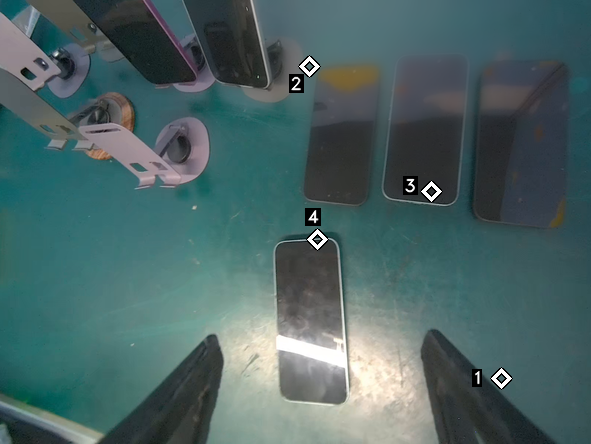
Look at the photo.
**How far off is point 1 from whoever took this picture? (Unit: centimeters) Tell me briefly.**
The depth is 20.9 cm.

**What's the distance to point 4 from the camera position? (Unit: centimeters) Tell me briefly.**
About 26.3 cm from the camera.

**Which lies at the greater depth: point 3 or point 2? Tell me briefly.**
Point 2, by depth.

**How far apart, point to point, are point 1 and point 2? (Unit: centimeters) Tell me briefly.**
The distance is about 35.2 cm.

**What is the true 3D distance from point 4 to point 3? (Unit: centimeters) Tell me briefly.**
Somewhere around 12.4 cm.

